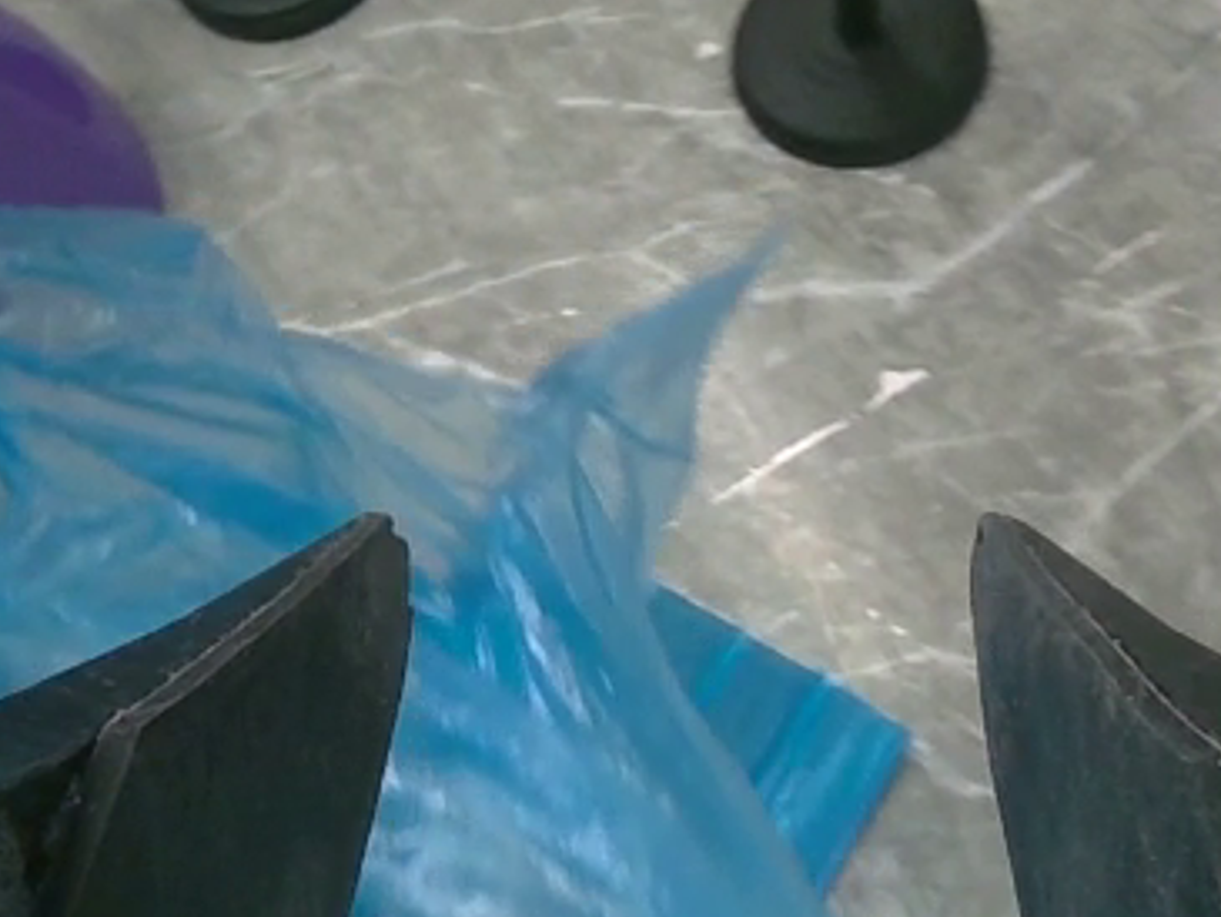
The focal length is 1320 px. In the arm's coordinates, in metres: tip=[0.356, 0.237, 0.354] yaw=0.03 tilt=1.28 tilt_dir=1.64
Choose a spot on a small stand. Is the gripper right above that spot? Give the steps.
Small stand: pixel (861, 55)
Going straight down, the gripper lands at: (832, 813)
Gap right in the picture ≈ 0.019 m
Gap up in the picture ≈ 0.302 m
Picture right, in the arm's axes = (cos(yaw), sin(yaw)) = (cos(0.03), sin(0.03)) = (1.000, 0.030)
Picture up, in the arm's axes = (-sin(yaw), cos(yaw)) = (-0.030, 1.000)
Move = gap right * picture right + gap up * picture up = 0.019 * (1.000, 0.030) + 0.302 * (-0.030, 1.000) = (0.010, 0.303) m
New position = tip + move = (0.356, 0.237) + (0.010, 0.303) = (0.366, 0.540) m
Distance to move = sqrt(0.010^2 + 0.303^2) = 0.303 m
Lined up (within 0.02 m)? 0.303 >= 0.02, so no
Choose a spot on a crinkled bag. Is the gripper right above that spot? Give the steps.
Crinkled bag: pixel (28, 433)
Going straight down, the gripper lands at: (832, 813)
Gap right in the picture ≈ -0.080 m
Gap up in the picture ≈ 0.014 m
Picture right, in the arm's axes = (cos(yaw), sin(yaw)) = (cos(0.03), sin(0.03)) = (1.000, 0.030)
Picture up, in the arm's axes = (-sin(yaw), cos(yaw)) = (-0.030, 1.000)
Move = gap right * picture right + gap up * picture up = -0.080 * (1.000, 0.030) + 0.014 * (-0.030, 1.000) = (-0.080, 0.012) m
New position = tip + move = (0.356, 0.237) + (-0.080, 0.012) = (0.276, 0.249) m
Distance to move = sqrt((-0.080)^2 + 0.012^2) = 0.081 m
Lined up (within 0.02 m)? 0.081 >= 0.02, so no
